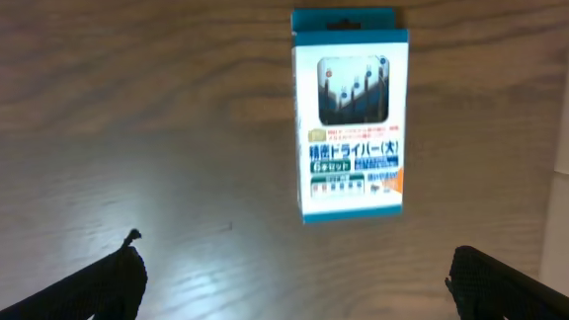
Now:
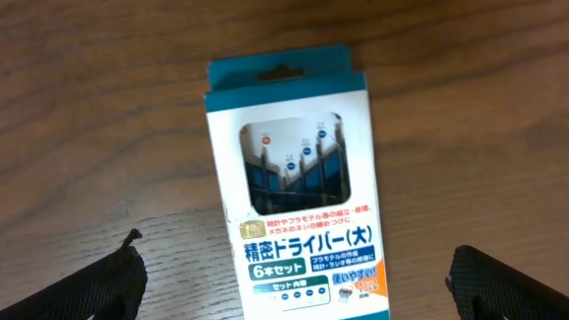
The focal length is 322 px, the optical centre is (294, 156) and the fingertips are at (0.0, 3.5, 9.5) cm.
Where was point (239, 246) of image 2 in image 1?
[306, 147]
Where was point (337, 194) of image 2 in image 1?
[376, 116]
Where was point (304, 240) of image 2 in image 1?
[352, 146]
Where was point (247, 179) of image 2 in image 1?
[318, 98]
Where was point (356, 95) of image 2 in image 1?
[400, 45]
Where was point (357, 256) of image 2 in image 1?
[386, 161]
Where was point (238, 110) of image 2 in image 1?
[317, 47]
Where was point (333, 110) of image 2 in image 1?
[383, 54]
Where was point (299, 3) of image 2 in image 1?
out of view
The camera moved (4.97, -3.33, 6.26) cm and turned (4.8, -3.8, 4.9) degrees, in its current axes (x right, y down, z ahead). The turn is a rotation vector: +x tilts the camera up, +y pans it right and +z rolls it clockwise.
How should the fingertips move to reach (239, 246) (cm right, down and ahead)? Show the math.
Match in image 1: (306, 147)
Lens distortion: small
Without the rotation = (306, 147) rotated by (-4.8, 3.8, -4.9) degrees = (328, 172)
Shift in x = 328 - 239 = 89 px
Pixels from centre = 328 - 294 = 34 px
Depth = (focal length * move right - pixels from centre * move ahead) / shift = (322 * 4.97 - 34 * 6.26) / 89 = (1600.34 - 212.84) / 89 = 1387.5 / 89 = 15.6 cm
Right of the camera = (x - centre x) * depth / focal length = (239 - 294) * 15.6 / 322 = -2.7 cm
Down from the camera = (y - centre y) * depth / focal length = (246 - 156) * 15.6 / 322 = 4.4 cm
Offset = (right, down, depth) - fingertips = (-2.7, 4.4, 15.6) - (0.0, 3.5, 9.5) = (-2.7, 0.9, 6.1) cm
Between the fingers? no
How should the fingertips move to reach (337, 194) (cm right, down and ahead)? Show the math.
Match in image 1: (376, 116)
Lens distortion: small
Without the rotation = (376, 116) rotated by (-4.8, 3.8, -4.9) degrees = (396, 135)
Shift in x = 396 - 337 = 59 px
Pixels from centre = 396 - 294 = 102 px
Depth = (focal length * move right - pixels from centre * move ahead) / shift = (322 * 4.97 - 102 * 6.26) / 59 = (1600.34 - 638.52) / 59 = 961.82 / 59 = 16.3 cm
Right of the camera = (x - centre x) * depth / focal length = (337 - 294) * 16.3 / 322 = 2.2 cm
Down from the camera = (y - centre y) * depth / focal length = (194 - 156) * 16.3 / 322 = 1.9 cm
Offset = (right, down, depth) - fingertips = (2.2, 1.9, 16.3) - (0.0, 3.5, 9.5) = (2.2, -1.6, 6.8) cm
Between the fingers? no
